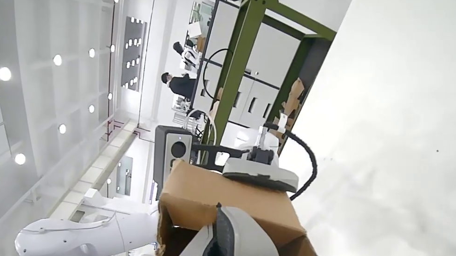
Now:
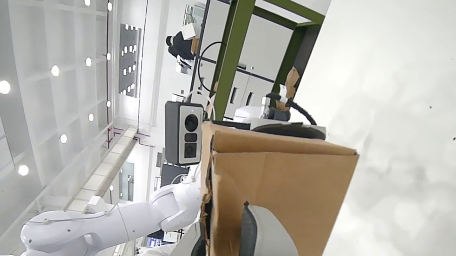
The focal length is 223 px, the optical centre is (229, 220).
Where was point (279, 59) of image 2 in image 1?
[285, 68]
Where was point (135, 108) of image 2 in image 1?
[137, 102]
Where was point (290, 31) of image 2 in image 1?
[298, 41]
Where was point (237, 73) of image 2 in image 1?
[242, 79]
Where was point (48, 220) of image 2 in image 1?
[44, 229]
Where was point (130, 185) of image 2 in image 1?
[128, 179]
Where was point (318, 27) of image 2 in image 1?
[328, 43]
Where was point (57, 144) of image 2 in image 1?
[55, 135]
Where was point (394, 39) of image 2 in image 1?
[405, 73]
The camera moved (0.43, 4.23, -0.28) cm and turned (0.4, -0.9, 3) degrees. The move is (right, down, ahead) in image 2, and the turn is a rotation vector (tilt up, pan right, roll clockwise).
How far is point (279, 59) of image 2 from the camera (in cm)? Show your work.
Match in image 1: (285, 68)
Lens distortion: too large to triangulate
Estimated depth ≈ 106.4 cm
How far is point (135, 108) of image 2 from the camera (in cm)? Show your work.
Match in image 1: (137, 102)
Lens distortion: small
With the camera's turn undone = (137, 102) rotated by (-0.4, 0.9, -3) degrees = (135, 110)
Parallax in y = 110 − 108 = 2 px, too small to triangulate
Estimated depth ≈ 619.5 cm
